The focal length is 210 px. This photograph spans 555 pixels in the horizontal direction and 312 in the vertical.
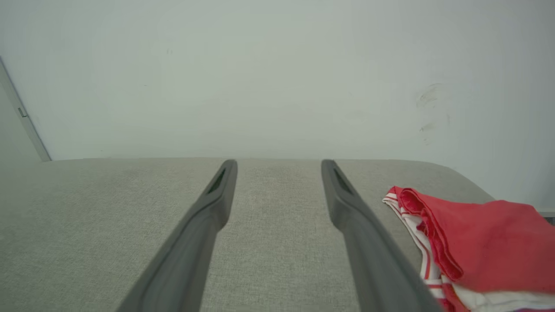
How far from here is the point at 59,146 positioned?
826 mm

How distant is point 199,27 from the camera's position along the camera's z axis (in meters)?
0.58

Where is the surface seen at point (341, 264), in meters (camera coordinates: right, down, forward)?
(0.073, 0.125, 0.234)

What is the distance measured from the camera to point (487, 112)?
0.57 m

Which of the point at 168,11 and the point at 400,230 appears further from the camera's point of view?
the point at 168,11

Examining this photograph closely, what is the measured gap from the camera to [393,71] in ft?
1.84

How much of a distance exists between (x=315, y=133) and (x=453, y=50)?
41.2 centimetres

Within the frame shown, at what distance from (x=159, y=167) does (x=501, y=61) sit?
88.4 centimetres

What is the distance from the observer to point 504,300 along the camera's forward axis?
177mm

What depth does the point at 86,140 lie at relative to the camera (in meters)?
0.79

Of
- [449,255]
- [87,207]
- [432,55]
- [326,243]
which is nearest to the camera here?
[449,255]

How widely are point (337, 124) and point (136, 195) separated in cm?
53.2

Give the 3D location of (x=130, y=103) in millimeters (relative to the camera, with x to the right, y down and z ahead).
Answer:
(-488, -164, 703)

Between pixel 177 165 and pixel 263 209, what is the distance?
0.869 ft

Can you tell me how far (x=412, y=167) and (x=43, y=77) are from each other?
3.861ft

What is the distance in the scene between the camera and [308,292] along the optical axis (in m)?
0.21

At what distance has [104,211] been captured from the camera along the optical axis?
0.33 m

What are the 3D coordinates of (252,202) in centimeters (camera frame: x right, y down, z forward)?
(-3.8, 7.8, 33.5)

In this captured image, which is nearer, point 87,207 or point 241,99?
point 87,207

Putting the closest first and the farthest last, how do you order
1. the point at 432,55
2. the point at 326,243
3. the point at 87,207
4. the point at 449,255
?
the point at 449,255 → the point at 326,243 → the point at 87,207 → the point at 432,55

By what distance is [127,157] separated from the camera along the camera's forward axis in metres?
0.80

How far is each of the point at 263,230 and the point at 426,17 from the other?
62.2 centimetres

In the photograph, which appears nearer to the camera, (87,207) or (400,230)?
(400,230)
